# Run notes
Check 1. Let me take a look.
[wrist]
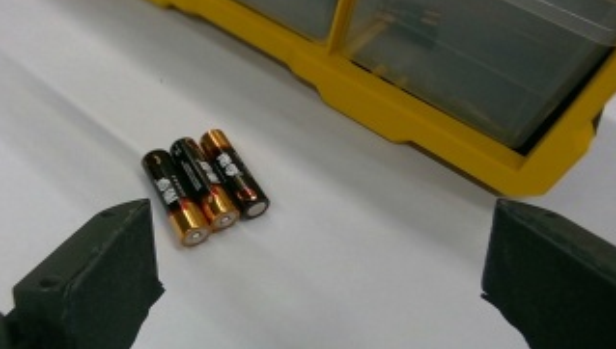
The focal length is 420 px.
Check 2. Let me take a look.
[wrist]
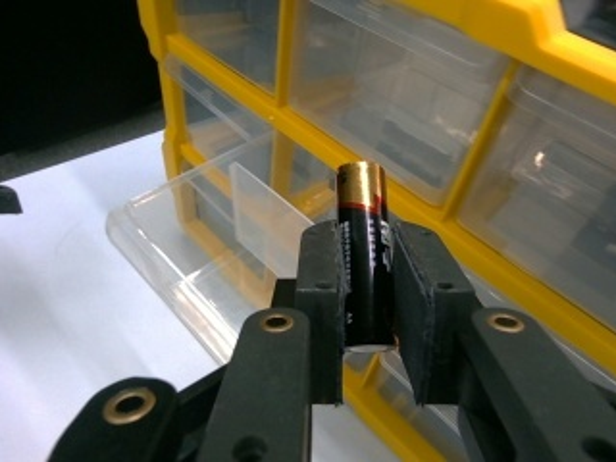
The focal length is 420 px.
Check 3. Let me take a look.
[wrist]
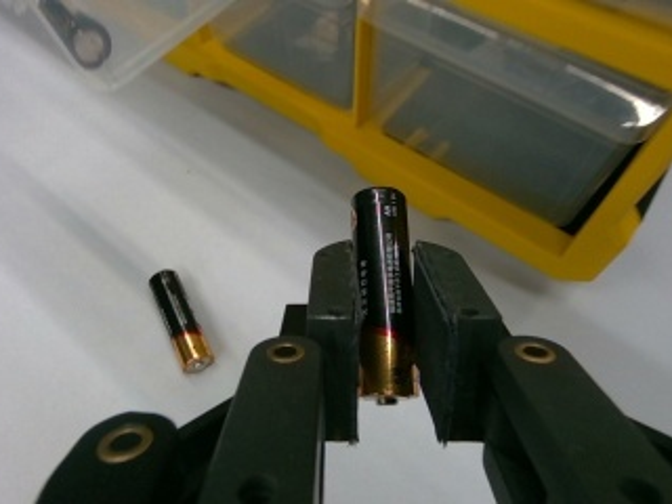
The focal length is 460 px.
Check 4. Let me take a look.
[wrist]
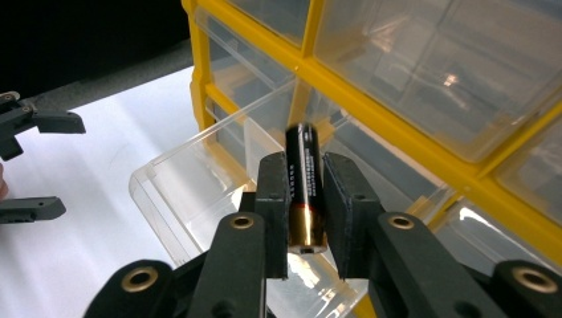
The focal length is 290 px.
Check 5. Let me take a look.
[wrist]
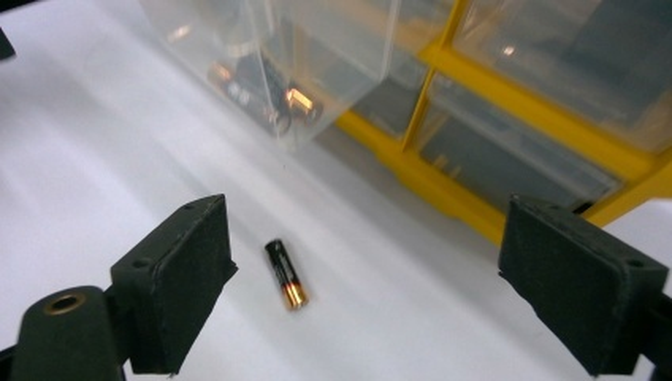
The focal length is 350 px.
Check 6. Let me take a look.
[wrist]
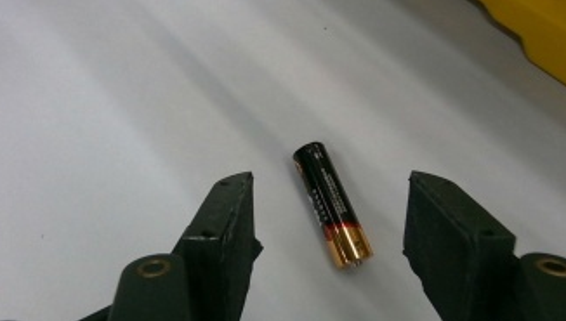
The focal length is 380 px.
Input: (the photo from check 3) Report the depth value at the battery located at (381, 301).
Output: As far as I can tell, the battery located at (381, 301) is 0.10 metres from the camera.
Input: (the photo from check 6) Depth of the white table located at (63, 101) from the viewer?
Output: The camera's distance to the white table located at (63, 101) comes out to 0.18 metres.
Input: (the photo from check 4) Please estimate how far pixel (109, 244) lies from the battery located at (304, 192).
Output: The straight-line distance between pixel (109, 244) and the battery located at (304, 192) is 0.30 metres.
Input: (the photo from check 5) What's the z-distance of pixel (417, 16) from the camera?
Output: Pixel (417, 16) is at a depth of 0.17 metres.
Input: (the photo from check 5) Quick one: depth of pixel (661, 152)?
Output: The distance between the lens and pixel (661, 152) is 0.16 metres.
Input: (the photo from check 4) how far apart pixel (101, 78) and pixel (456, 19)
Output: The distance separating pixel (101, 78) and pixel (456, 19) is roughly 1.45 metres.
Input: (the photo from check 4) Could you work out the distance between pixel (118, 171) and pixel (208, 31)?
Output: Pixel (208, 31) lies at a distance from pixel (118, 171) of about 0.24 metres.
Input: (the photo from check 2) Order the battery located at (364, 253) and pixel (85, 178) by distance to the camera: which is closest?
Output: Between the battery located at (364, 253) and pixel (85, 178), the one that comes first in depth is the battery located at (364, 253).
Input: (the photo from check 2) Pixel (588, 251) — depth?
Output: Seen from the camera, pixel (588, 251) lies at a depth of 0.16 metres.
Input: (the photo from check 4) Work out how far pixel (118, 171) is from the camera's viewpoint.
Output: From where the picture was taken, pixel (118, 171) is about 0.37 metres away.
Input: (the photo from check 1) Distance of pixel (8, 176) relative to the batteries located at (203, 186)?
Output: The segment joining the batteries located at (203, 186) and pixel (8, 176) has a length of 0.09 metres.
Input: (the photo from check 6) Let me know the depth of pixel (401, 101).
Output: Pixel (401, 101) has a depth from the camera of 0.17 metres.
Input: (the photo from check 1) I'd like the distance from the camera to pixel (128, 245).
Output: The z-distance from the camera to pixel (128, 245) is 0.08 metres.
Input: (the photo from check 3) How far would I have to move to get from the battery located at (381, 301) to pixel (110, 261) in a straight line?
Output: A straight line from the battery located at (381, 301) to pixel (110, 261) would be 0.18 metres long.
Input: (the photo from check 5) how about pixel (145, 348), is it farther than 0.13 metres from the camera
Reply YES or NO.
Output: NO
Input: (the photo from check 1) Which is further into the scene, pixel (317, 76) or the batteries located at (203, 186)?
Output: Comparing the batteries located at (203, 186) and pixel (317, 76), the more distant object is pixel (317, 76).
